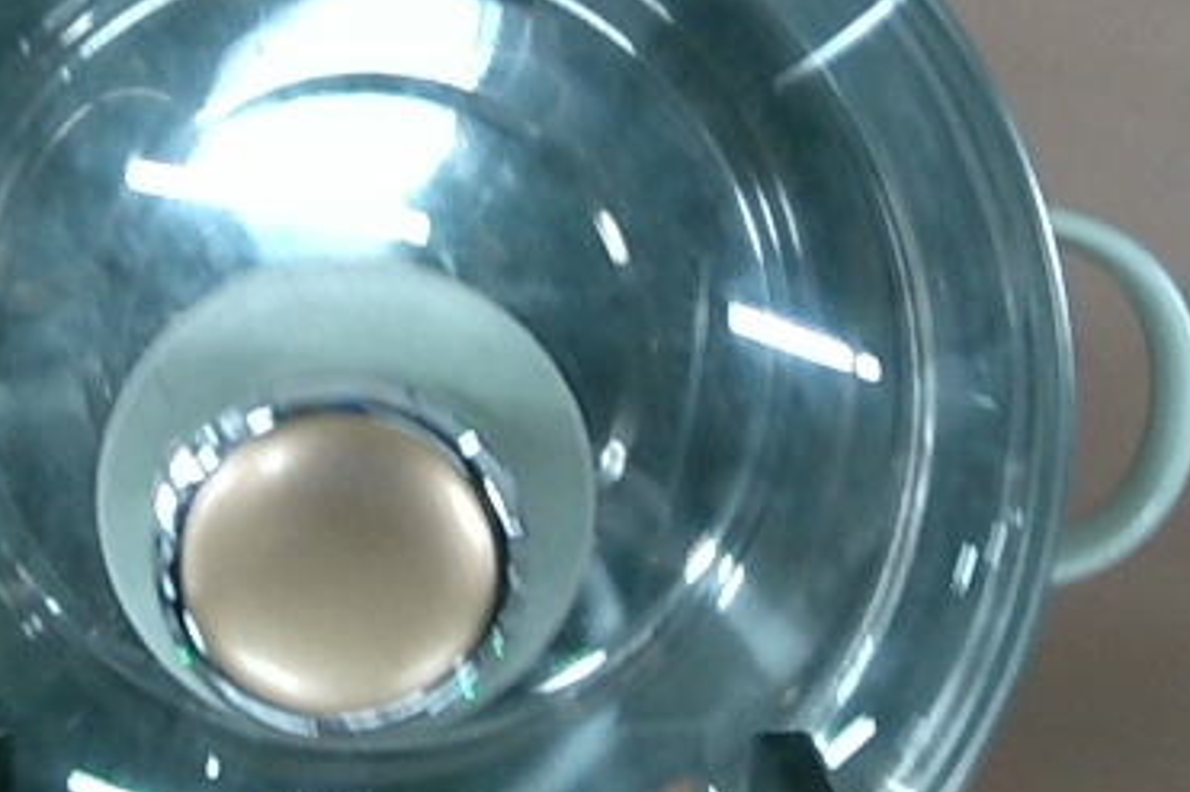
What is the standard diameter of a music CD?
12 centimetres
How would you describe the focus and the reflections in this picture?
Slightly blurry, with bright glare
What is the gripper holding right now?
Nothing
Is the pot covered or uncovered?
The pot is covered with a glass lid.
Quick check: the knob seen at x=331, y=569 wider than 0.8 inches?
Yes.
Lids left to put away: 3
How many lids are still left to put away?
3 lids
